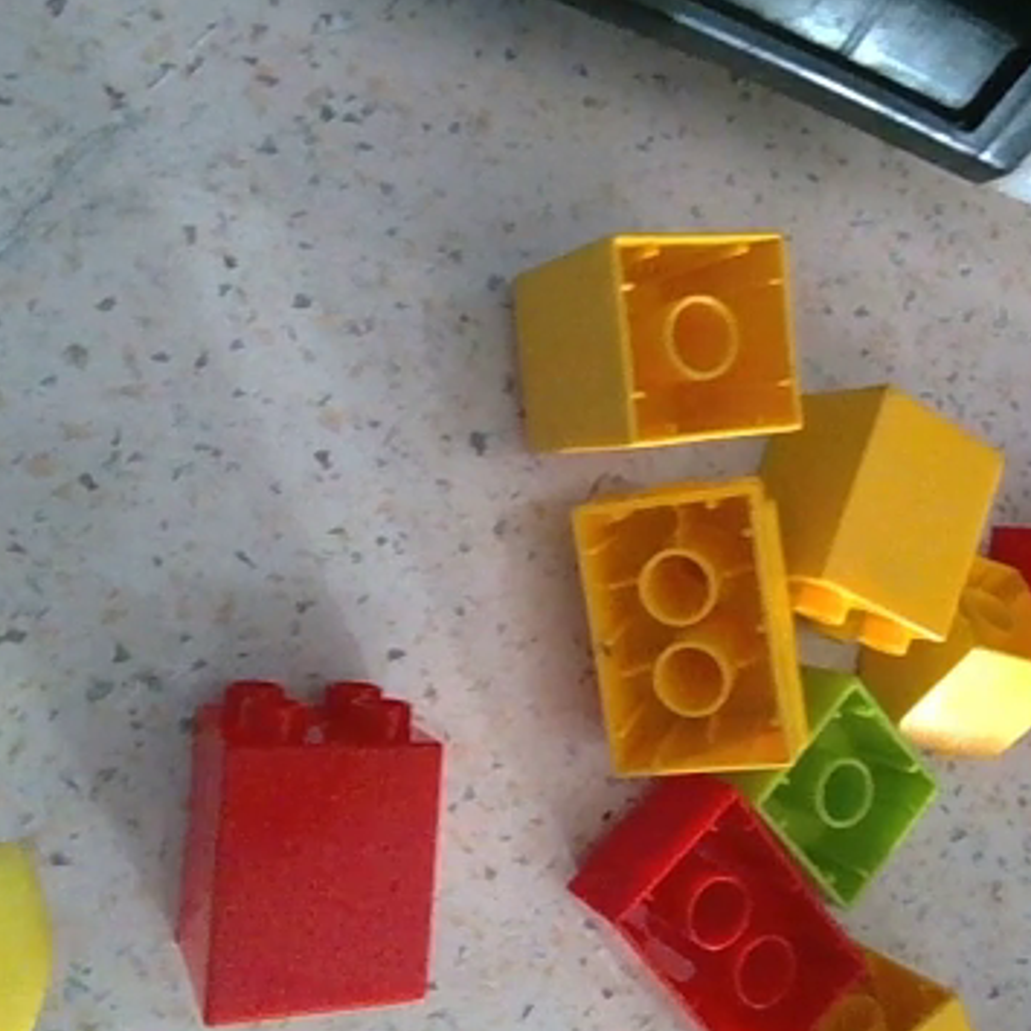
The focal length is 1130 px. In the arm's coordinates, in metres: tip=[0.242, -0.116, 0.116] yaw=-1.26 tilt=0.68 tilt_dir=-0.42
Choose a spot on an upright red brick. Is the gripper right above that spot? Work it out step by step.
Upright red brick: pixel (312, 846)
Where the gripper would land: (351, 740)
Error right in the image ≈ -0.006 m
Error up in the image ≈ -0.014 m
Image right, in the arm's axes = (cos(yaw), sin(yaw)) = (cos(-1.26), sin(-1.26)) = (0.306, -0.952)
Image up, in the arm's axes = (-sin(yaw), cos(yaw)) = (0.952, 0.306)
Move = error right × image right + error up × image up = -0.006 × (0.306, -0.952) + (-0.014) × (0.952, 0.306) = (-0.015, 0.001) m
Target = tip + move = (0.242, -0.116) + (-0.015, 0.001) = (0.227, -0.115) m
Length of the move = √((-0.015)² + 0.001²) = 0.015 m
Lined up (within 0.02 m)? 0.015 < 0.02, so yes
